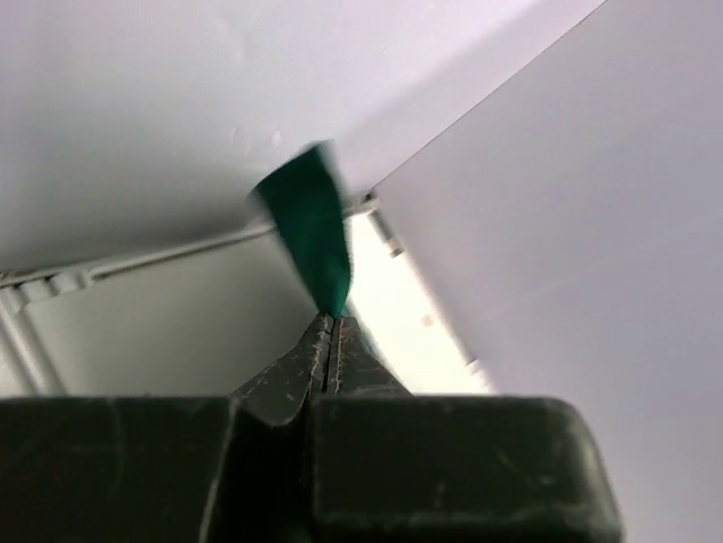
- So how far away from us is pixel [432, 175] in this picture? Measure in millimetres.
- 949 millimetres
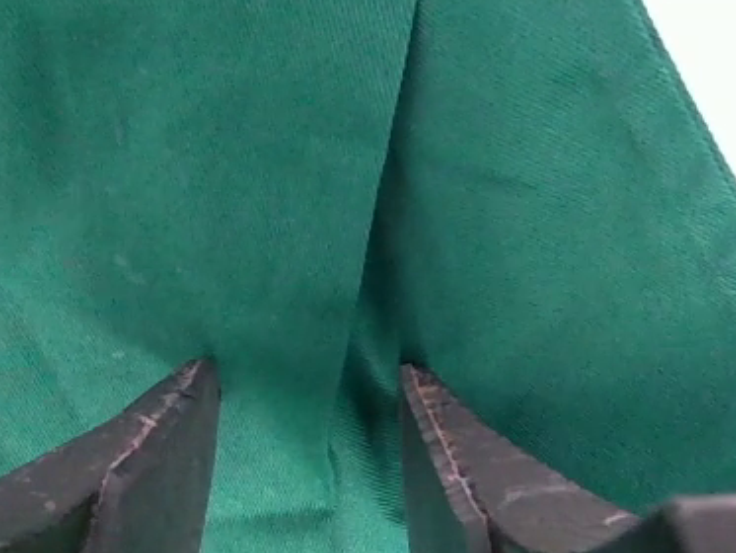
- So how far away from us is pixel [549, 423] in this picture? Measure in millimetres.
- 142 millimetres
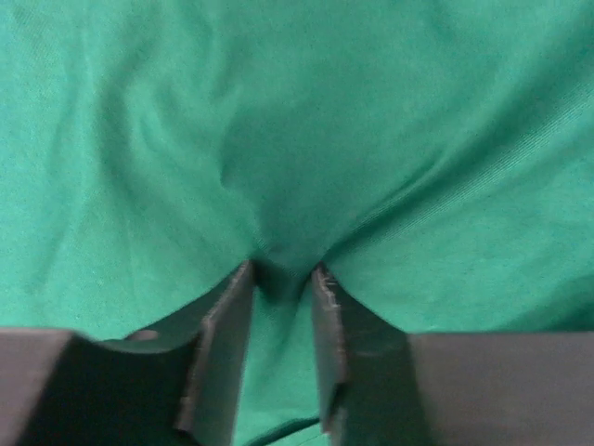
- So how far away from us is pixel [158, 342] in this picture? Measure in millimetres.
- 68 millimetres
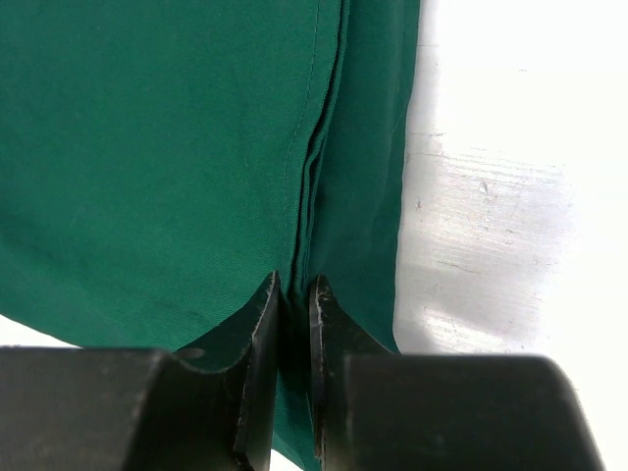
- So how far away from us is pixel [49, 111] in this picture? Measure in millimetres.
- 225 millimetres
